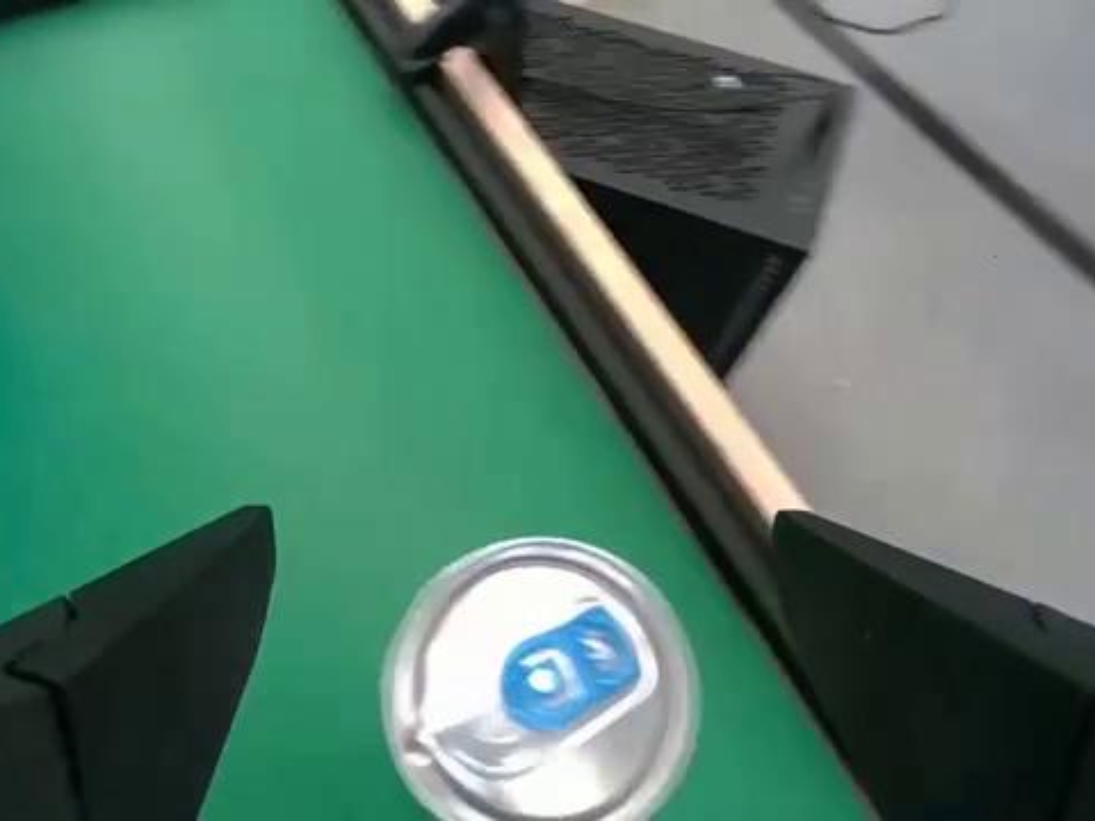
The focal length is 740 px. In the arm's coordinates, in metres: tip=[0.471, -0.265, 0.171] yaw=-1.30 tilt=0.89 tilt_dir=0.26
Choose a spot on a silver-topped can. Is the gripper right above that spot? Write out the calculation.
Silver-topped can: pixel (544, 698)
Where the gripper would land: (518, 591)
Error right in the image ≈ 0.003 m
Error up in the image ≈ -0.018 m
Image right, in the arm's axes = (cos(yaw), sin(yaw)) = (cos(-1.30), sin(-1.30)) = (0.267, -0.964)
Image up, in the arm's axes = (-sin(yaw), cos(yaw)) = (0.964, 0.267)
Move = error right × image right + error up × image up = 0.003 × (0.267, -0.964) + (-0.018) × (0.964, 0.267) = (-0.017, -0.008) m
Target = tip + move = (0.471, -0.265) + (-0.017, -0.008) = (0.454, -0.273) m
Distance to move = √((-0.017)² + (-0.008)²) = 0.019 m
Lined up (within 0.02 m)? 0.019 < 0.02, so yes
